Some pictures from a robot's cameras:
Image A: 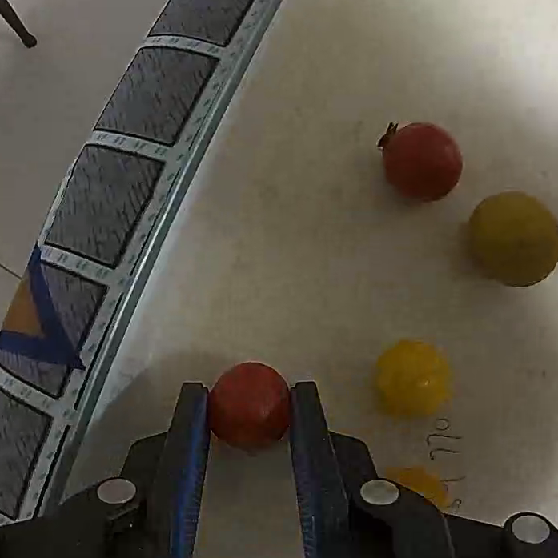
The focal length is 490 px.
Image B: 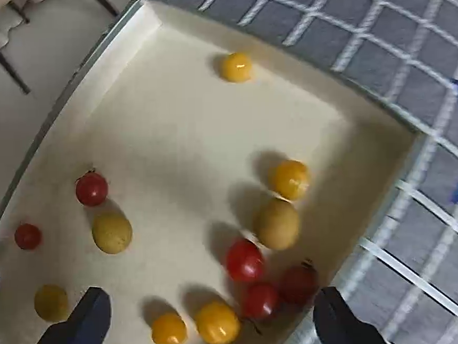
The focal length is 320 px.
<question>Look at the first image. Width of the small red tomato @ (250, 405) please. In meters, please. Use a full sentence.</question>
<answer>Edge to edge, the small red tomato @ (250, 405) spans 0.019 m.</answer>
